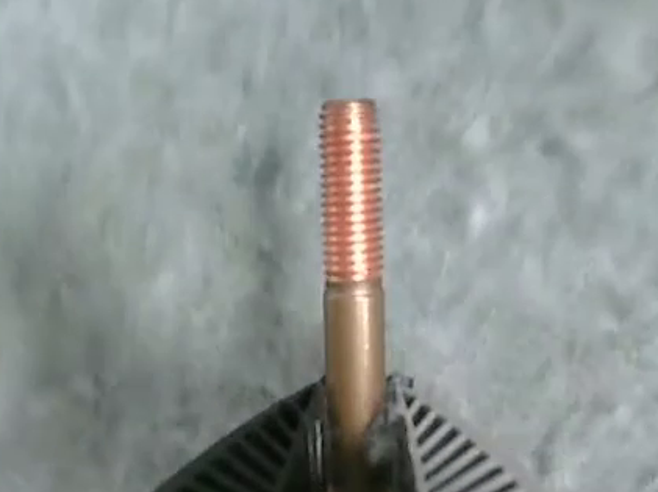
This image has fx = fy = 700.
(1) Report the point-to-point distance between the spot at (180, 461) and the spot at (393, 188). [cm]
Solution: 9.9
(2) Identify the one closer to the camera: the spot at (533, 46) or the spot at (180, 461).
Solution: spot at (533, 46)
(3) what is distance of the spot at (171, 44) to the camera
[cm]
Solution: 16.0
